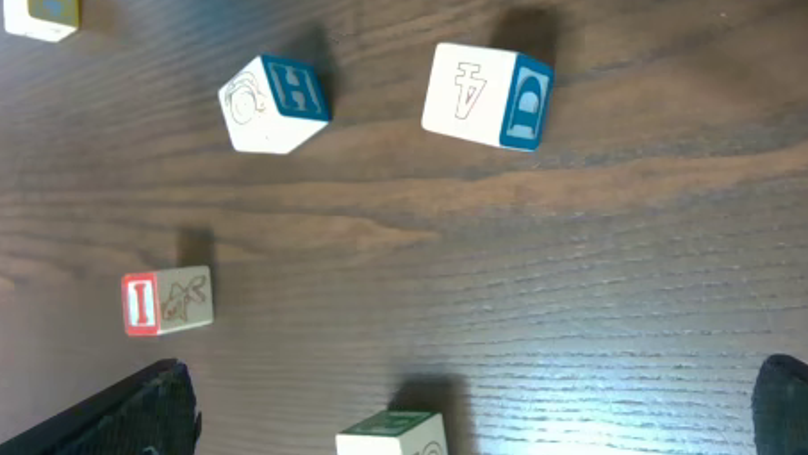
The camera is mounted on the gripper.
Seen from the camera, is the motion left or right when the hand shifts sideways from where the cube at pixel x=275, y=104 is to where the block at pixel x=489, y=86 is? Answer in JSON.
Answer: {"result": "right"}
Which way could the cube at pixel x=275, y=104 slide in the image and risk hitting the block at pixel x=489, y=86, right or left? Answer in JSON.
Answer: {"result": "right"}
